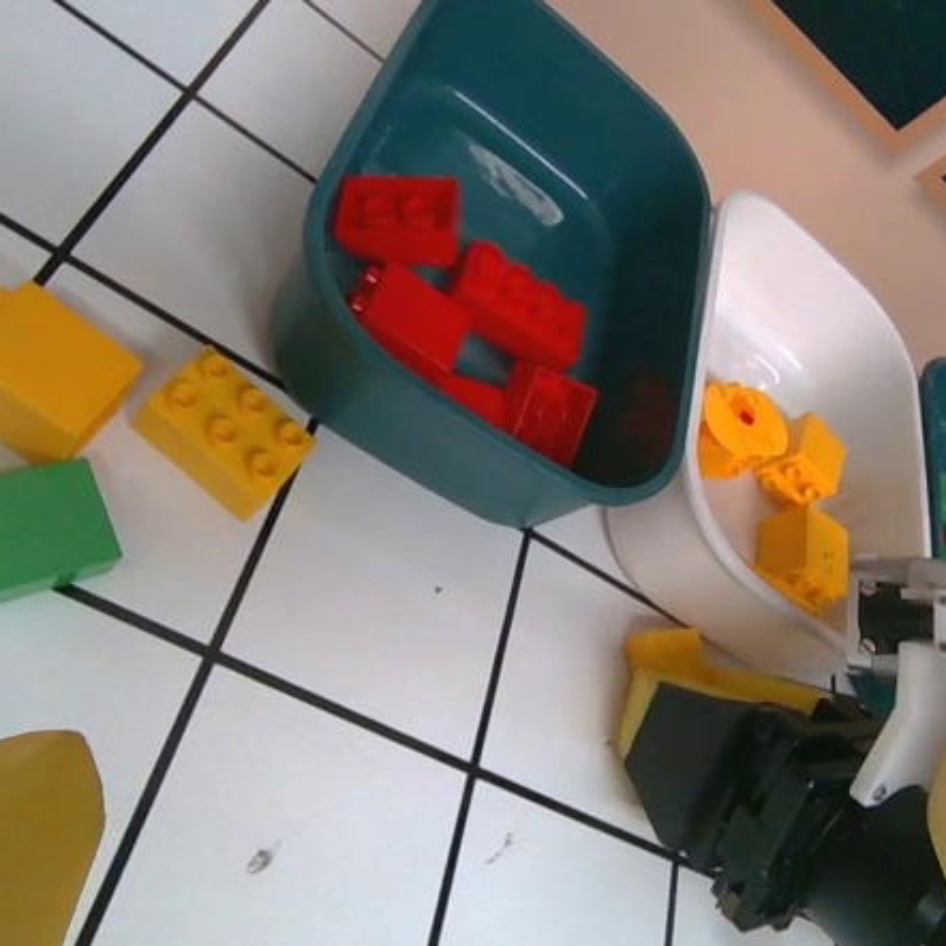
**Question:** What would it take, sideways and vertically, for the arm to point at the teal container at column 491, row 97? A rough figure will do.
**Answer:** It needs 1 centimetre to the left and 5 centimetres up.

**Question:** Along the tool's pointing axis, how far past the tip is the green lego at column 28, row 531? A rough figure will do.
**Answer:** Estimated 12 centimetres.

**Question:** Please check if the fingers are aligned to the red lego at column 519, row 313 within 2 centimetres.
**Answer:** Nope.

**Question:** Forward gap along the gripper's axis between gripper tips and the teal container at column 491, row 97? A rough figure will do.
**Answer:** Close to 39 centimetres.

**Question:** Would the red lego at column 519, row 313 remain out ahead of the end effector after it moves 13 centimetres forward?
**Answer:** Yep.

**Question:** State whether the green lego at column 28, row 531 appears left or right of the gripper.
**Answer:** It's left for the green lego at column 28, row 531.

